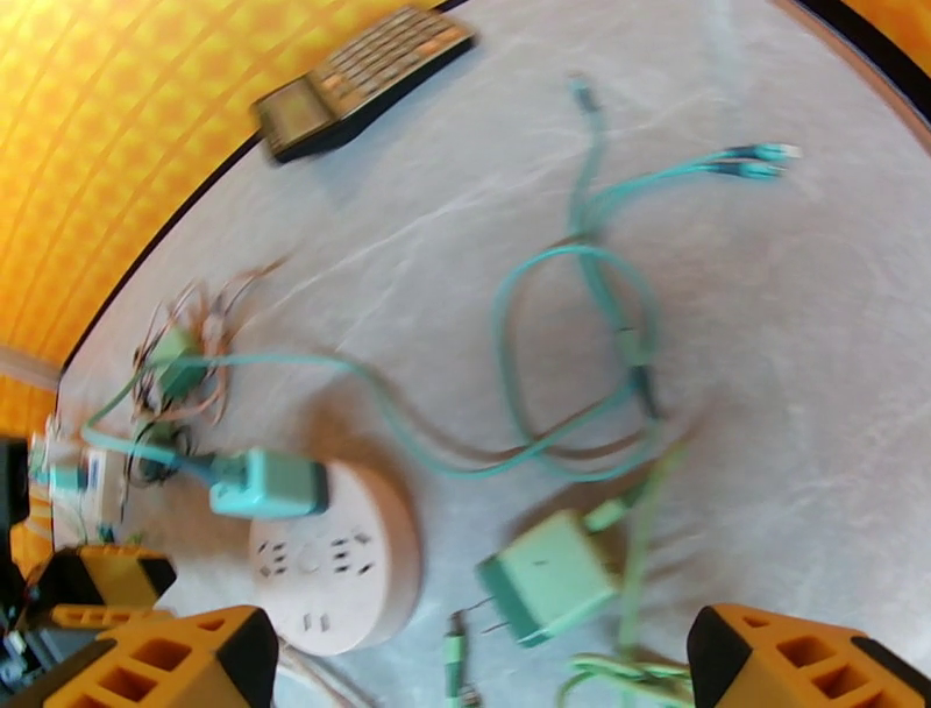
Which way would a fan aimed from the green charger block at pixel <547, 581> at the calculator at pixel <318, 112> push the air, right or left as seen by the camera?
Left.
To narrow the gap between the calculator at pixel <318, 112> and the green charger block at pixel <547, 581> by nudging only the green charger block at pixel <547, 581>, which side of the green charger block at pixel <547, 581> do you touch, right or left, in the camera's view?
Right.
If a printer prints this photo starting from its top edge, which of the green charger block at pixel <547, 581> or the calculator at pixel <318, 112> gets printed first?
The calculator.
